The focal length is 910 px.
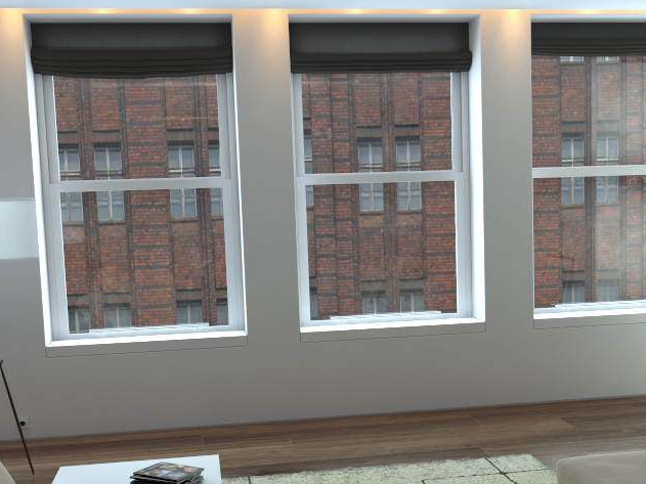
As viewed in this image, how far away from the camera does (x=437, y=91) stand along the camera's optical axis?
7.25 m

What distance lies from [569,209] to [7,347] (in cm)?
448

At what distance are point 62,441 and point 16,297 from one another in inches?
42.5

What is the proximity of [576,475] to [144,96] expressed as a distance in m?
4.37

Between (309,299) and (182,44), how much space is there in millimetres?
2144

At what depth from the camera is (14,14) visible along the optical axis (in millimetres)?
6431

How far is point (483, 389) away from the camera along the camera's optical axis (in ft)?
23.0

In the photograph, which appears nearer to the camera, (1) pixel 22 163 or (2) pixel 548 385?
(1) pixel 22 163

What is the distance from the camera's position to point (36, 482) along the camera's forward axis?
217 inches

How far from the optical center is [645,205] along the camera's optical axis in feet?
24.6

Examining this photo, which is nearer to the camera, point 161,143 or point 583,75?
point 161,143

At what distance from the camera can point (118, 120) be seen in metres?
6.92

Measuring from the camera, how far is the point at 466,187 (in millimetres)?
7273

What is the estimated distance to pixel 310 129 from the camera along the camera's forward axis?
7122mm

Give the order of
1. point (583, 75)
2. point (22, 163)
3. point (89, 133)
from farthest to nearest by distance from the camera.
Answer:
point (583, 75) > point (89, 133) > point (22, 163)

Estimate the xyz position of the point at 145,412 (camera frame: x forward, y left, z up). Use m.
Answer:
(6.66, 1.30, -1.26)

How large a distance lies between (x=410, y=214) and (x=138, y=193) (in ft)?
6.91

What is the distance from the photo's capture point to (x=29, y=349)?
6521 mm

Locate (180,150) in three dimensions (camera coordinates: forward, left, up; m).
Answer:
(6.99, 1.08, 0.69)

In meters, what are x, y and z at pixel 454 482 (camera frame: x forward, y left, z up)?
(5.11, -0.75, -1.38)

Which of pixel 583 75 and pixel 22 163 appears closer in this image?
pixel 22 163

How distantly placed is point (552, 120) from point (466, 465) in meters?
3.21

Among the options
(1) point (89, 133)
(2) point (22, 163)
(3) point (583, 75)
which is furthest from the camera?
(3) point (583, 75)
